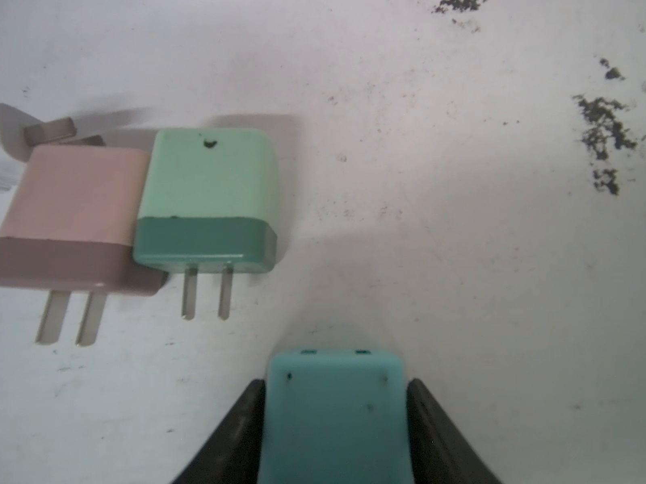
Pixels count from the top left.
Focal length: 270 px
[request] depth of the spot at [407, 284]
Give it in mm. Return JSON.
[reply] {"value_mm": 107}
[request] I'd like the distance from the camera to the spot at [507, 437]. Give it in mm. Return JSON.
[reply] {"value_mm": 95}
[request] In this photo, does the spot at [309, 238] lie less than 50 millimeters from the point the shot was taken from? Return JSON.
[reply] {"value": false}
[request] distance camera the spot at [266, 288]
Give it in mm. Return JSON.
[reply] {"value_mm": 109}
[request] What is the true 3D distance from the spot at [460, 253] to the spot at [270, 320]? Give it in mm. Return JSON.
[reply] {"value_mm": 80}
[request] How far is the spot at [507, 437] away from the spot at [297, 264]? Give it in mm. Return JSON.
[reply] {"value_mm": 97}
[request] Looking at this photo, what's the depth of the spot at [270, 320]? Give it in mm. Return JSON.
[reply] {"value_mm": 106}
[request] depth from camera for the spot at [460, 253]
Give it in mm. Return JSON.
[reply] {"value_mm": 108}
